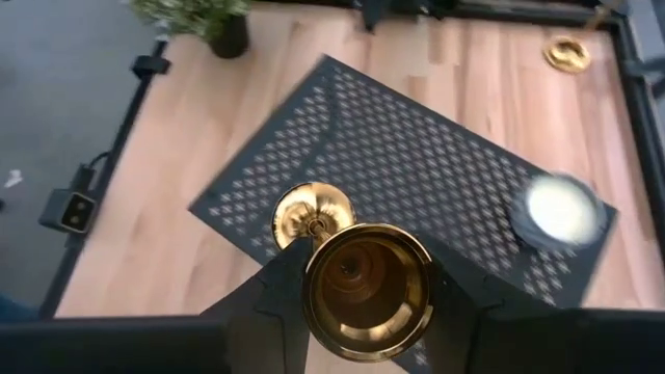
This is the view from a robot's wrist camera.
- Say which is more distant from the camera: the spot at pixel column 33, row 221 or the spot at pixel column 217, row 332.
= spot at pixel column 33, row 221
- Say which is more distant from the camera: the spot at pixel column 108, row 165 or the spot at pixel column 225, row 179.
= spot at pixel column 108, row 165
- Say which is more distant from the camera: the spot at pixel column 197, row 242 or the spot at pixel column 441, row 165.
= spot at pixel column 197, row 242
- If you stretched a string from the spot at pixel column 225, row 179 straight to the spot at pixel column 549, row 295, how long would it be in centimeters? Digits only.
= 29.3
